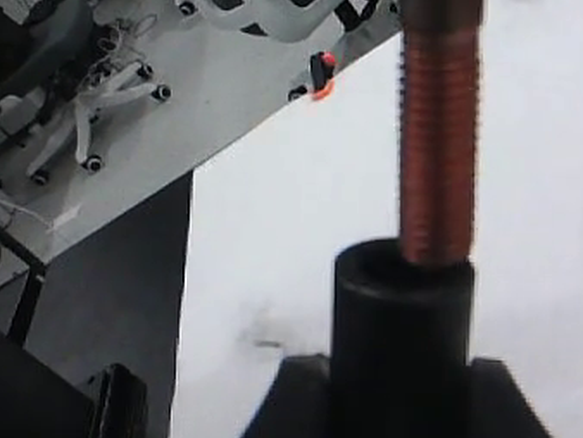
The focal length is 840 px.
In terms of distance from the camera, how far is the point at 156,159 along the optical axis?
86.62 inches

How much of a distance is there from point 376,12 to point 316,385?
1890mm

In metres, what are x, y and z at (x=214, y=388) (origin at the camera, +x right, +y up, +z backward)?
(-0.041, -0.092, -0.469)

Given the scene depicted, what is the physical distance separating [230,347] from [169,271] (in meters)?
0.12

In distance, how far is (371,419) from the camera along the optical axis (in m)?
0.10

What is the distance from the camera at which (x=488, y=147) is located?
46.4 cm

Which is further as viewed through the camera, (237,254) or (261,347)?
(237,254)

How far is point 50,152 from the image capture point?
250.4 centimetres

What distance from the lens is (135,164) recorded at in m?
2.25

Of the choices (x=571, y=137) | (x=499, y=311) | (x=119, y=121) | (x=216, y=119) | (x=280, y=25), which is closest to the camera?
(x=499, y=311)

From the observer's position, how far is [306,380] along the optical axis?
0.355 feet

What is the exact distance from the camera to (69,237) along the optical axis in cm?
216.6

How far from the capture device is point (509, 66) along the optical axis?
19.95 inches

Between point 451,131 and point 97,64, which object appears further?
point 97,64

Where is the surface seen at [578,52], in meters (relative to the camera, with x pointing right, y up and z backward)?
(0.166, 0.097, -0.473)

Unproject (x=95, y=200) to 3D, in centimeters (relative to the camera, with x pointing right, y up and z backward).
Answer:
(-49.3, 4.7, -222.9)

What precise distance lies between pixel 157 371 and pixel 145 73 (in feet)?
7.13

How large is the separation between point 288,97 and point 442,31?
1.93m

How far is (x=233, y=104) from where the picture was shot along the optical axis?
2154mm

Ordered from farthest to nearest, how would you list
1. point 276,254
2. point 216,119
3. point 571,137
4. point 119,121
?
1. point 119,121
2. point 216,119
3. point 276,254
4. point 571,137

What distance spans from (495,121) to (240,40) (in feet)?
6.65

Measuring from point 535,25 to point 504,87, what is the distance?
0.06 meters

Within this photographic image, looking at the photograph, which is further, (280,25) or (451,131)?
(280,25)
